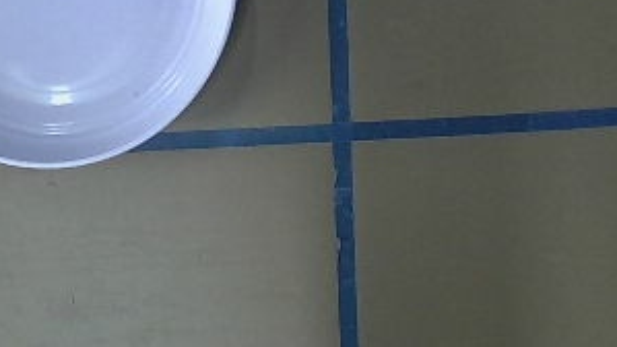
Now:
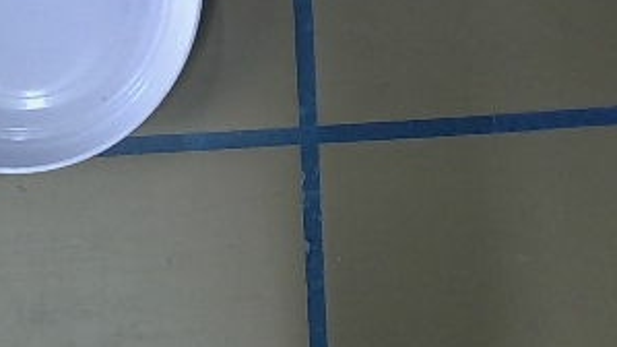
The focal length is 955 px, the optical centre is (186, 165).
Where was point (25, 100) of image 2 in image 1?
[57, 94]
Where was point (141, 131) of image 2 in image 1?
[173, 126]
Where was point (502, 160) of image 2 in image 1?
[537, 158]
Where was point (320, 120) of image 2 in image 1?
[353, 117]
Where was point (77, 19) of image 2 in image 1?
[110, 14]
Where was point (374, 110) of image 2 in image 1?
[408, 107]
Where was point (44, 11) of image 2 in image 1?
[77, 6]
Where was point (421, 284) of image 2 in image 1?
[454, 282]
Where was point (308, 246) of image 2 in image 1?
[340, 244]
